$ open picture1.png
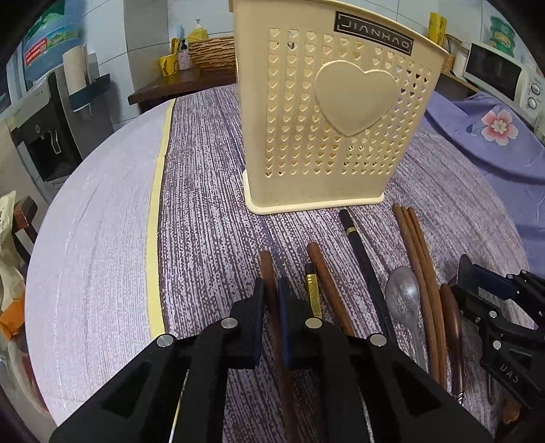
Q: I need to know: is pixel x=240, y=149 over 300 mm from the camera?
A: No.
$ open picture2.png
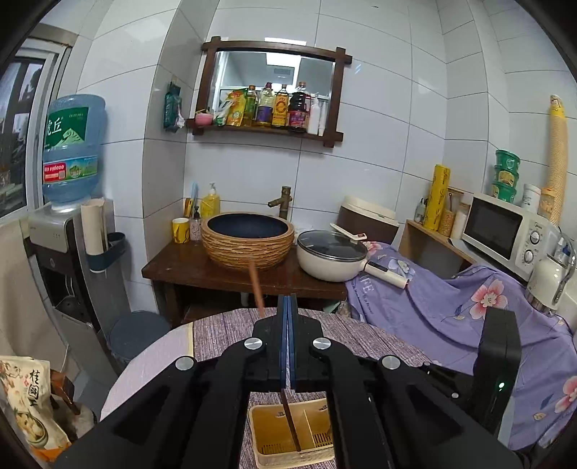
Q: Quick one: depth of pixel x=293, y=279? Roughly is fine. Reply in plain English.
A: In this image, the depth of pixel x=293, y=279 is roughly 813 mm.
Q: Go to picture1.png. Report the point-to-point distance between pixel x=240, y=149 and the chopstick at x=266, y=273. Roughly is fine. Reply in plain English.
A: The actual distance between pixel x=240, y=149 and the chopstick at x=266, y=273 is close to 154 mm.
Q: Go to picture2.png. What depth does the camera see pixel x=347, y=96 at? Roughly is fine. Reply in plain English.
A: Pixel x=347, y=96 has a depth from the camera of 935 mm.
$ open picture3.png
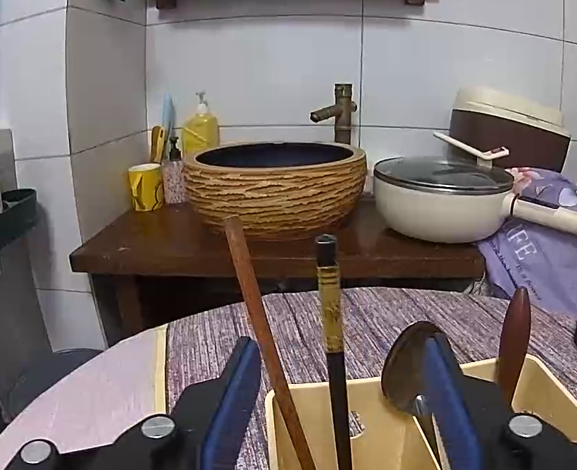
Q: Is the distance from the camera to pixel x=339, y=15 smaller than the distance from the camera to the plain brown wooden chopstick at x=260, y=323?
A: No.
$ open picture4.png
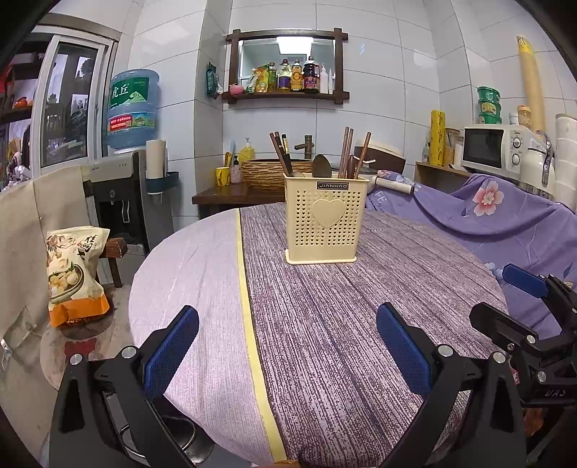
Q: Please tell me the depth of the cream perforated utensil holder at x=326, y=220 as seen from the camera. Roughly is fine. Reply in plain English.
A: The image puts the cream perforated utensil holder at x=326, y=220 at a depth of 366 mm.
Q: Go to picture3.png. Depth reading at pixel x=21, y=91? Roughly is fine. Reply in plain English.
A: From where the picture was taken, pixel x=21, y=91 is about 742 mm away.
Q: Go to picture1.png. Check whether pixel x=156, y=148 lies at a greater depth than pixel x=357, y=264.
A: Yes.
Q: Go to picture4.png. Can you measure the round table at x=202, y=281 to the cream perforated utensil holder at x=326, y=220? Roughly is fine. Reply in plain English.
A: In the real scene, the round table at x=202, y=281 and the cream perforated utensil holder at x=326, y=220 are separated by 228 mm, point to point.
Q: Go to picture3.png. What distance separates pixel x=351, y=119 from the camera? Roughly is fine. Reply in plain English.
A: The distance from the camera to pixel x=351, y=119 comes out to 1108 mm.
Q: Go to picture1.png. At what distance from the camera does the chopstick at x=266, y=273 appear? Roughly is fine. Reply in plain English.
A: The distance from the camera to the chopstick at x=266, y=273 is 132 mm.
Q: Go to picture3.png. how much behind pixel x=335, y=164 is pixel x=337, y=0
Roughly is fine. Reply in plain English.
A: With pixel x=335, y=164 set to zero depth, pixel x=337, y=0 sits at 241 mm.
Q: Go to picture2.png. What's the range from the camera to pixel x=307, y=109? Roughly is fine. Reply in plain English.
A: From where the picture was taken, pixel x=307, y=109 is about 873 mm away.
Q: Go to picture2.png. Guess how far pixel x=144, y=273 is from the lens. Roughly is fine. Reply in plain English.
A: The z-distance from the camera to pixel x=144, y=273 is 712 mm.
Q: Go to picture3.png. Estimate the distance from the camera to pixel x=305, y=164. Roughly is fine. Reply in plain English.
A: The image puts pixel x=305, y=164 at a depth of 1024 mm.
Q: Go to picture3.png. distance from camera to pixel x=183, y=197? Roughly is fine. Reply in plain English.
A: From where the picture was taken, pixel x=183, y=197 is about 1065 mm away.
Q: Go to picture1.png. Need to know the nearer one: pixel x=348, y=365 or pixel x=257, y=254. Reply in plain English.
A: Between pixel x=348, y=365 and pixel x=257, y=254, the one closer to the camera is pixel x=348, y=365.
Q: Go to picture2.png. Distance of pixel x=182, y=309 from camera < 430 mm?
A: No.
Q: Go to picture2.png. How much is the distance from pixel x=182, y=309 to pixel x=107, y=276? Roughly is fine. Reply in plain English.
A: A straight line from pixel x=182, y=309 to pixel x=107, y=276 would be 362 mm long.
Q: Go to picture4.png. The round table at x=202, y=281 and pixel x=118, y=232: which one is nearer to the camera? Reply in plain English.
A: Of the round table at x=202, y=281 and pixel x=118, y=232, the camera is closer to the round table at x=202, y=281.
